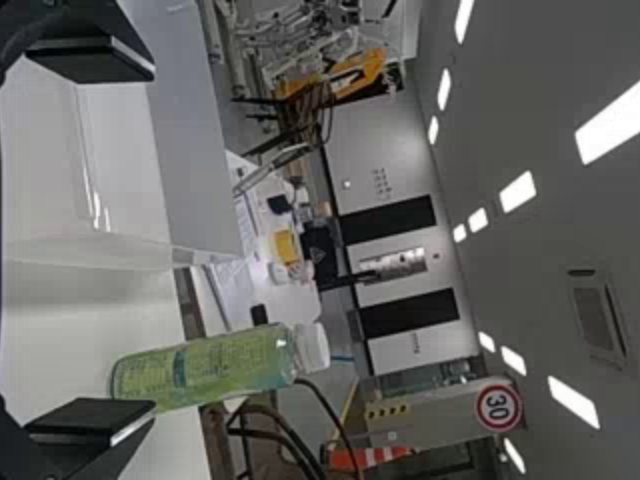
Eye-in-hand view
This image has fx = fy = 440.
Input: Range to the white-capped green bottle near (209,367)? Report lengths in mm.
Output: roughly 361 millimeters
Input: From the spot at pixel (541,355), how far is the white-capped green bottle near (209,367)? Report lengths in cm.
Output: roughly 477.0 centimeters
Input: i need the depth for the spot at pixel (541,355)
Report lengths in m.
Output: roughly 4.330 meters
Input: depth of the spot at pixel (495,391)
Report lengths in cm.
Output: roughly 468.7 centimeters
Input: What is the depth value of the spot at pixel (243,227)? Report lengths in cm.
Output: roughly 114.6 centimeters
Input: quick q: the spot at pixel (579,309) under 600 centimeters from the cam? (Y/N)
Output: Y
